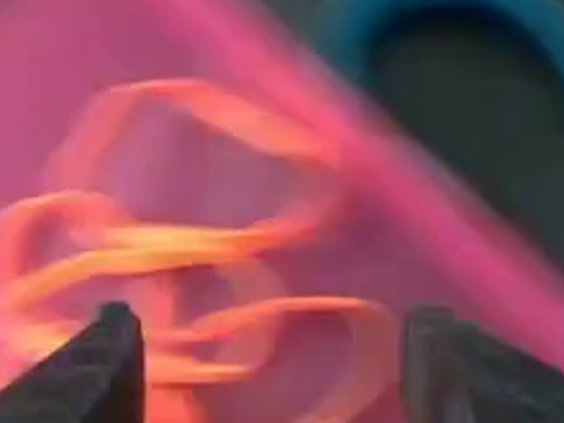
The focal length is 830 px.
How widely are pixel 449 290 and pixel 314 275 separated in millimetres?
32

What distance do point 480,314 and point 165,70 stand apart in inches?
4.07

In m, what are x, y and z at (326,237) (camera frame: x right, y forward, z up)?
(0.010, 0.204, -0.006)

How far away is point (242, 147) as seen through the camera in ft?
0.703

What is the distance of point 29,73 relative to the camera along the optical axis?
0.778ft

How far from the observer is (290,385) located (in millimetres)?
200

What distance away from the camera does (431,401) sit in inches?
3.71

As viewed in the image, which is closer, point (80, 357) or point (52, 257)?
point (80, 357)

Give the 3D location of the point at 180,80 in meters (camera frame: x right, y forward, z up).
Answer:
(-0.028, 0.223, 0.035)

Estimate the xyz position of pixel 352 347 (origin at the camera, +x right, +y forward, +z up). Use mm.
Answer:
(16, 198, -32)

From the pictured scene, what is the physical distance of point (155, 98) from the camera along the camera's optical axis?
224mm

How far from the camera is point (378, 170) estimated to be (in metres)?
0.181

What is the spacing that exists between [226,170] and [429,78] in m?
0.055

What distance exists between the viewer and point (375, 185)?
0.199 meters

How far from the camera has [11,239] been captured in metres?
0.228

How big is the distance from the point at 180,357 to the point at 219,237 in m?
0.031

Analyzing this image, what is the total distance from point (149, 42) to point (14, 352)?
9.3cm

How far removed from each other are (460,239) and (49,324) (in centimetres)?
10.7

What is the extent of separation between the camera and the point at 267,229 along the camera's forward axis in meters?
0.206

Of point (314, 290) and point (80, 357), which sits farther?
point (314, 290)
